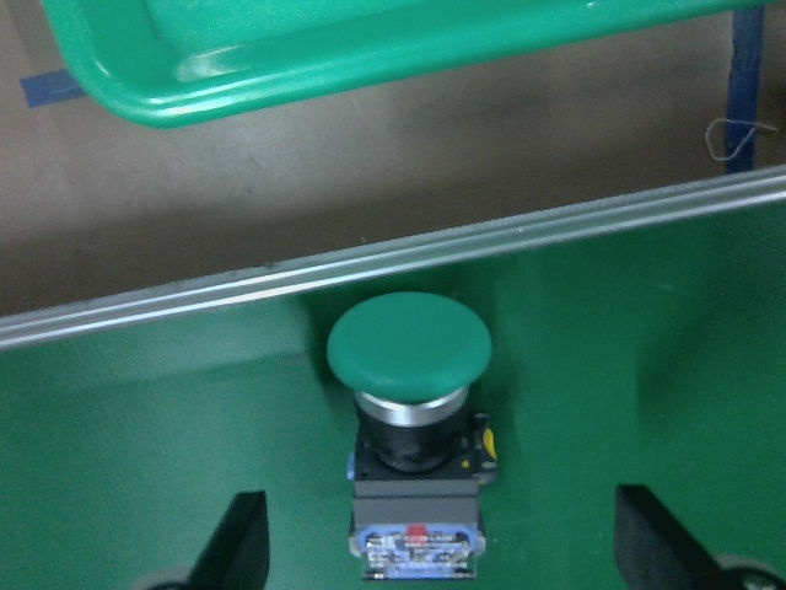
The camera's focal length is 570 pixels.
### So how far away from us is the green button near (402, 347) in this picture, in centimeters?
14.3 cm or so.

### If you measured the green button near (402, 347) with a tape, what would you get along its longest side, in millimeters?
around 41 mm

